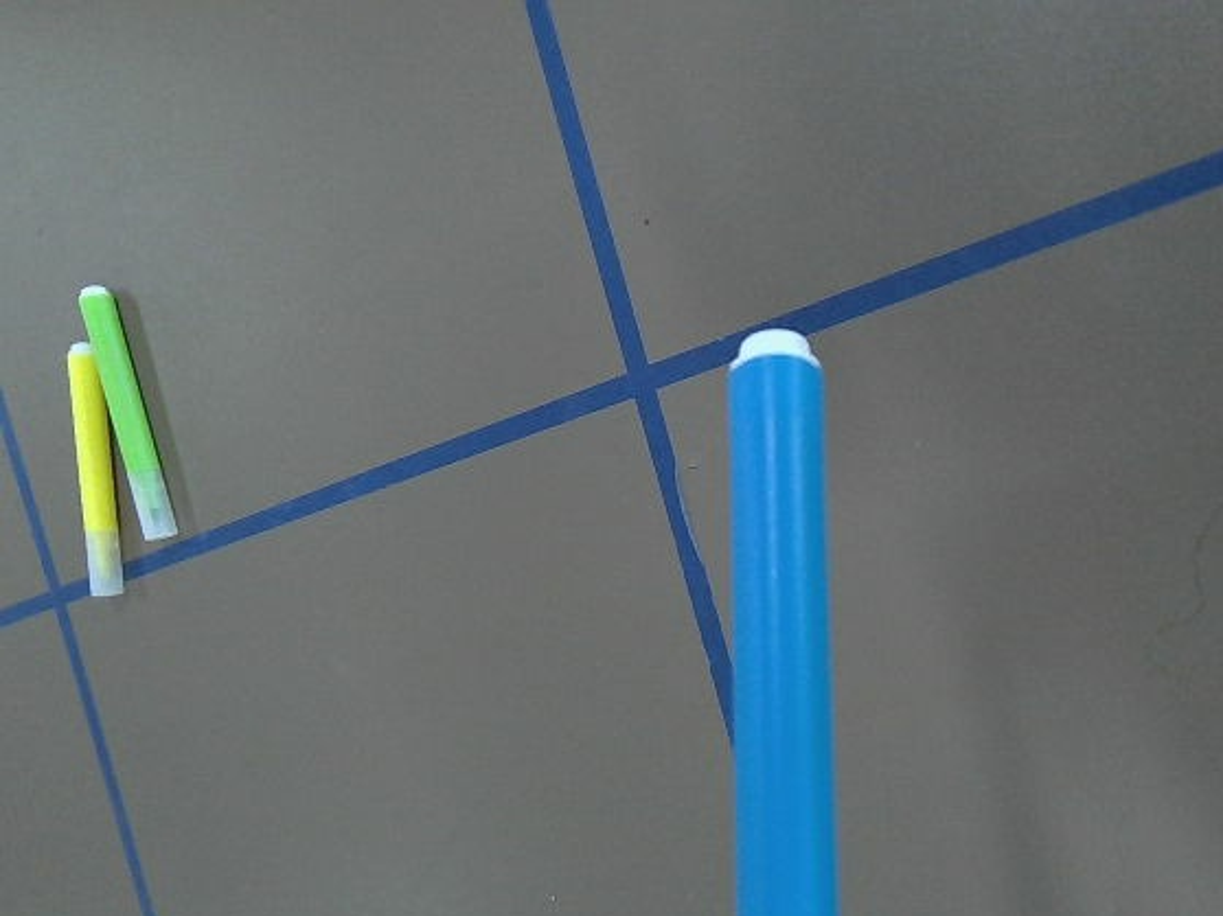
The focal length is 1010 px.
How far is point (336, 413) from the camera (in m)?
0.467
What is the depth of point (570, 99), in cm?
39.7
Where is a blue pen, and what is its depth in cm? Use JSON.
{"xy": [785, 838], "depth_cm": 14.0}
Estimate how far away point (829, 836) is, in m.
0.143
